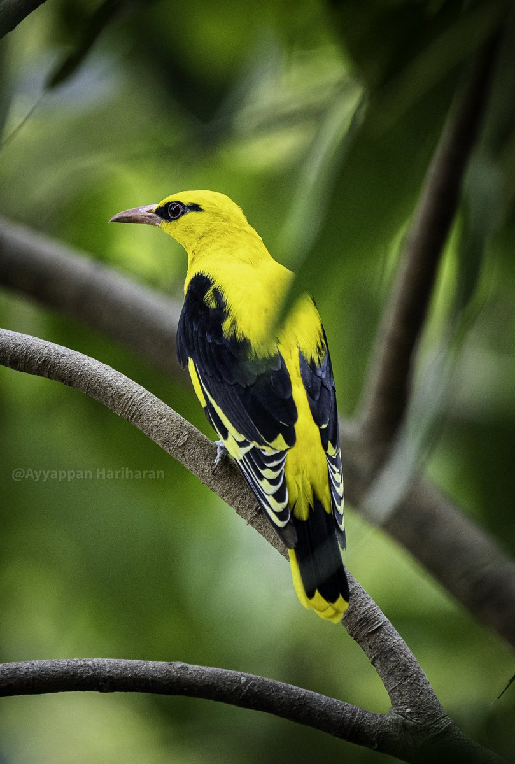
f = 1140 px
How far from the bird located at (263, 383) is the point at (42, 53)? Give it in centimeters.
17.8

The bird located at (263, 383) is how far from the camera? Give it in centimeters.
54.0

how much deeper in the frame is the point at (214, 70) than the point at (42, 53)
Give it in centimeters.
10.5

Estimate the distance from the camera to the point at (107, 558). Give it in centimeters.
79.5

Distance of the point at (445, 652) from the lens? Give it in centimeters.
75.5

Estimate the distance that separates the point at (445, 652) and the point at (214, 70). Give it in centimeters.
40.2

